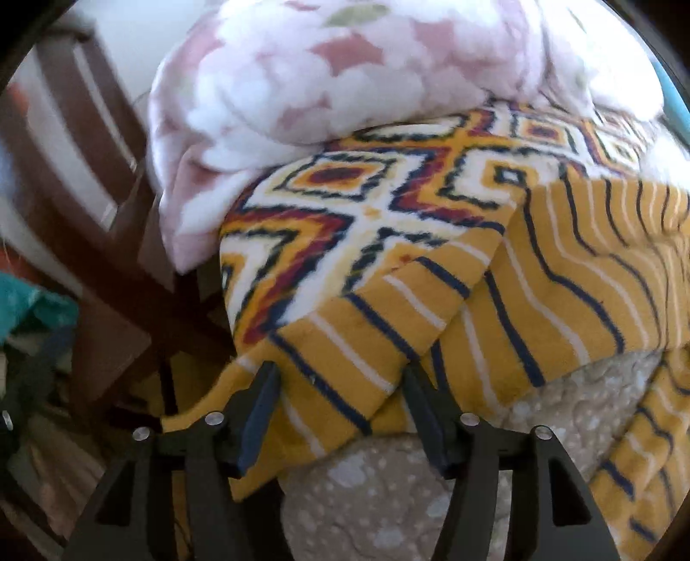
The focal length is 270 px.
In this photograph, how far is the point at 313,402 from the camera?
10.5 centimetres

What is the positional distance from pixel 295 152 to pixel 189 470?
0.27 metres

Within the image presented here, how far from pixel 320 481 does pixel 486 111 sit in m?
0.38

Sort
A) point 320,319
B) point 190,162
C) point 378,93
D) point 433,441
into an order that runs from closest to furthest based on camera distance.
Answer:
point 433,441 → point 320,319 → point 378,93 → point 190,162

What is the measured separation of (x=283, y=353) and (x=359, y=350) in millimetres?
34

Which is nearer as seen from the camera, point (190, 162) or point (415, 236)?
point (415, 236)

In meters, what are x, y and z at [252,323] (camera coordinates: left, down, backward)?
(0.051, 0.015, -0.147)

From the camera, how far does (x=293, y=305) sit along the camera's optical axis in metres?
0.15

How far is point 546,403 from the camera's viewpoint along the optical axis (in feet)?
0.28

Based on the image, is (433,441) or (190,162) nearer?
(433,441)

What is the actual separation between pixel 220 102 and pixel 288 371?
23.5 cm

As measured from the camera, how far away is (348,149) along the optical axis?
229 mm

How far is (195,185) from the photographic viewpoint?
0.768ft

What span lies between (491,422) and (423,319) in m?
0.06

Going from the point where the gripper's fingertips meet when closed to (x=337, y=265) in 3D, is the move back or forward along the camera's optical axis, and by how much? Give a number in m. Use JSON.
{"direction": "forward", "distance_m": 0.026}

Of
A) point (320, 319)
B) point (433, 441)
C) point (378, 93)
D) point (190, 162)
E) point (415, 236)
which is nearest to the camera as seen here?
point (433, 441)

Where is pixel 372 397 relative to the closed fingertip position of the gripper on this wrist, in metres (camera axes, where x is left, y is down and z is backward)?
(-0.012, 0.004, 0.027)

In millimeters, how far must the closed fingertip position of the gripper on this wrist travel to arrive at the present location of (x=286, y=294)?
54

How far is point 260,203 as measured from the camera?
0.21 m

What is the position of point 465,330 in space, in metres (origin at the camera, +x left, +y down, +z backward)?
(-0.058, 0.016, -0.113)

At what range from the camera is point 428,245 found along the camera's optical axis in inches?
5.92

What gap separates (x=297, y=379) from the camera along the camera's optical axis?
110 mm

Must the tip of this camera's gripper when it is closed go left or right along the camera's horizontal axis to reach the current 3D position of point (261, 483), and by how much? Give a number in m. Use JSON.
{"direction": "left", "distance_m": 0.037}

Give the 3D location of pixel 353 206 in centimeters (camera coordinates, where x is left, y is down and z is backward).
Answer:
(-1.0, -6.4, -18.2)

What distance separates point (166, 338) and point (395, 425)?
0.30 metres

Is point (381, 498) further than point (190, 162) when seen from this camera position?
No

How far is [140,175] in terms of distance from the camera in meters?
0.28
